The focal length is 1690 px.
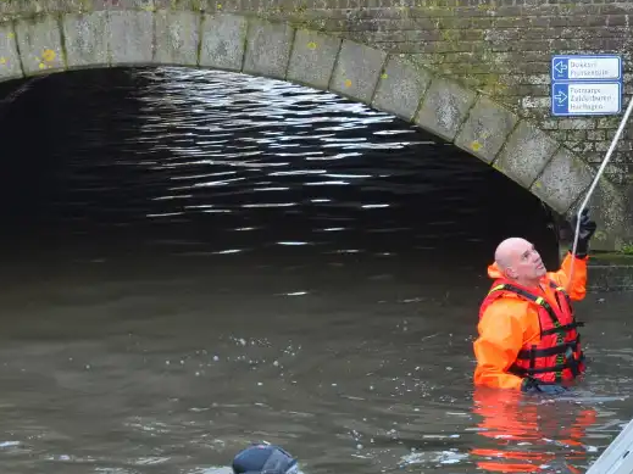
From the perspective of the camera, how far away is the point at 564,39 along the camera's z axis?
1220 centimetres

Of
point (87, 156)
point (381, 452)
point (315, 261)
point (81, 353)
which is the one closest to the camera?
point (381, 452)

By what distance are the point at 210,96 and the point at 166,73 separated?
222 cm

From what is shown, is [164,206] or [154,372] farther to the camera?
[164,206]

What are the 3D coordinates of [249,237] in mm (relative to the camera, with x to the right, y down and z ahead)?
(-567, 0, 14248)

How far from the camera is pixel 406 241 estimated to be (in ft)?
46.0

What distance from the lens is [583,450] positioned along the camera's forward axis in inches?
353

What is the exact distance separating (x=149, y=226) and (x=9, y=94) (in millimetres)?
7770

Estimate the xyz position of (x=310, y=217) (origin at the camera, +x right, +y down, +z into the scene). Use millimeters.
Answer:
(-55, -172, 14947)

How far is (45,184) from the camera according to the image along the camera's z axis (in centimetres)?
1659

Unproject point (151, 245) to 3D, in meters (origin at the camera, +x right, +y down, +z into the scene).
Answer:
(-1.37, 0.07, 14.02)

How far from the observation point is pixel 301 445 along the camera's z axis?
30.6ft

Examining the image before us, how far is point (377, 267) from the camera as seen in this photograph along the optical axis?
1319 centimetres

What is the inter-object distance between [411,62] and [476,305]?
180 centimetres

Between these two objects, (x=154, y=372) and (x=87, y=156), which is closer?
(x=154, y=372)

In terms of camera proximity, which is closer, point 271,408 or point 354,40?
point 271,408

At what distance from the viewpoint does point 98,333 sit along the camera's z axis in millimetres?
11653

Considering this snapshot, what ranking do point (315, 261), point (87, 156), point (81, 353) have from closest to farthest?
point (81, 353) → point (315, 261) → point (87, 156)

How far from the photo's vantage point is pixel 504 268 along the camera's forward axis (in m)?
9.45

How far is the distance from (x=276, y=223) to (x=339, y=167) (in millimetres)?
2527

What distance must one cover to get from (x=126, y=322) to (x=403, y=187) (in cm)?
492

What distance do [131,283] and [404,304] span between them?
7.17 ft

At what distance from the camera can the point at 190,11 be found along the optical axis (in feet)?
39.5
